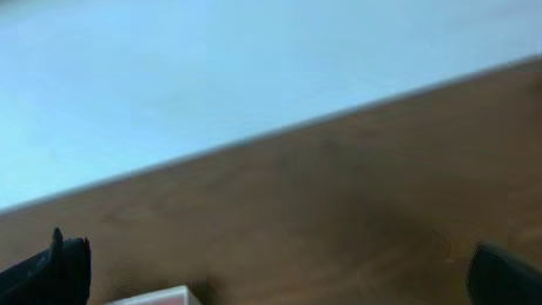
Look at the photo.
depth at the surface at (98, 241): 691 mm
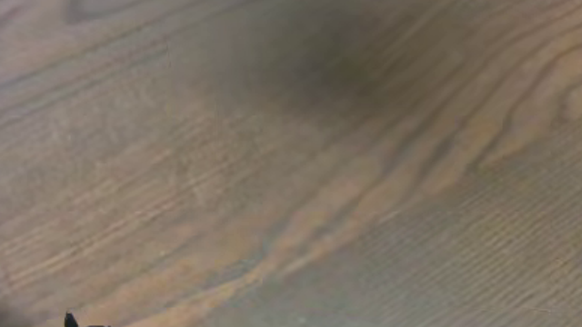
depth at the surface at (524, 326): 282 mm
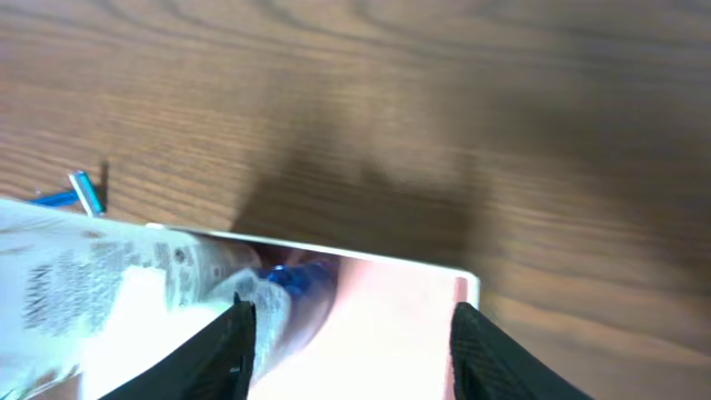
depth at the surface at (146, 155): 332 mm
